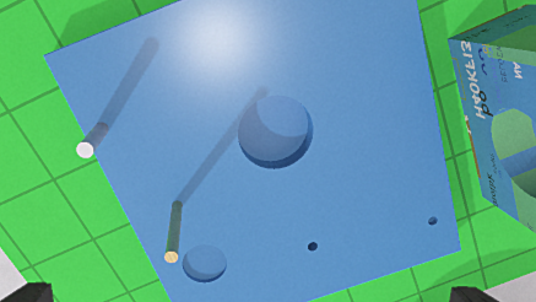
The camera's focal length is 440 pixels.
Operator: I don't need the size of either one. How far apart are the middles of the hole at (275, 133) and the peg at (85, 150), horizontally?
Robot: 8.4 cm
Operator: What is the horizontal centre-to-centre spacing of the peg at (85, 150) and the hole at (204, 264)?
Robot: 9.1 cm
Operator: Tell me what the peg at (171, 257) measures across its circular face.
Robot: 0.5 cm
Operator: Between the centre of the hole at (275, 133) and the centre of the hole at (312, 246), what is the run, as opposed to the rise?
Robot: 6.9 cm
